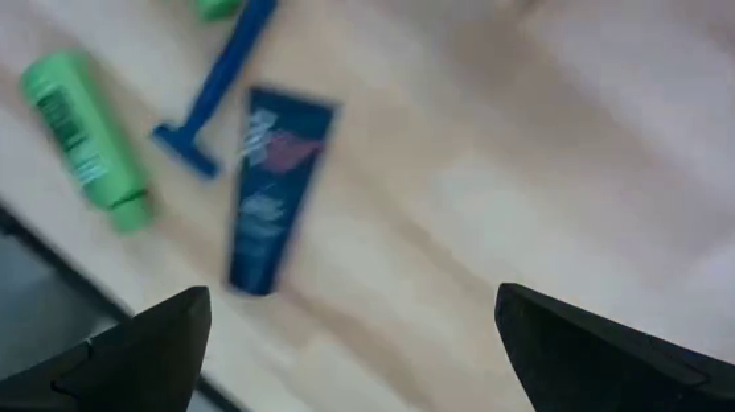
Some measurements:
[request] The green bottle width, in m?
[reply] About 0.035 m across.
[request] How long do you think the green bottle is, in m?
[reply] 0.098 m or so.
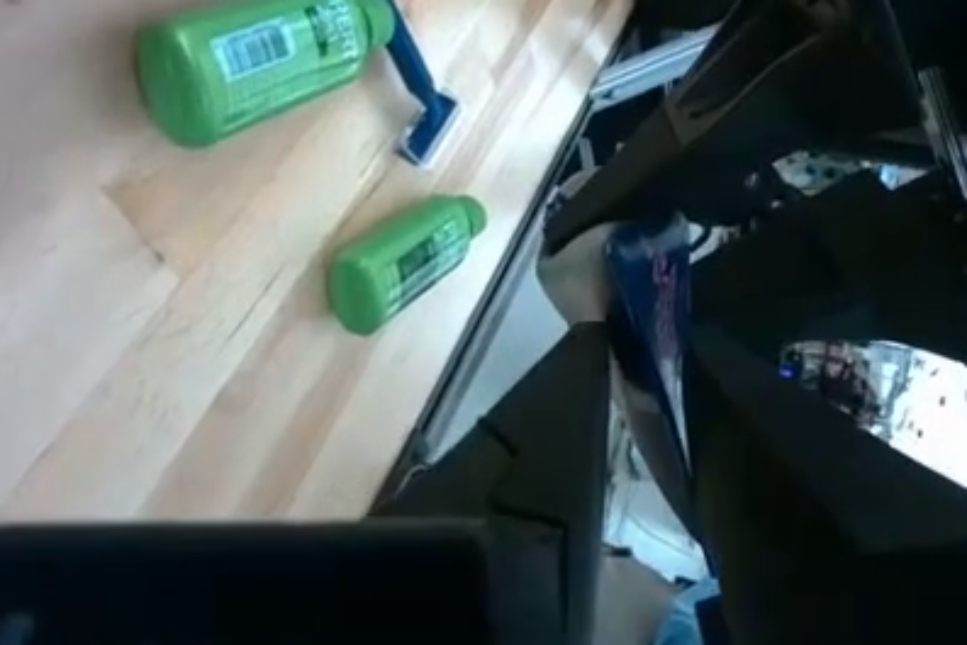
[request] The smaller width, in m?
[reply] About 0.037 m across.
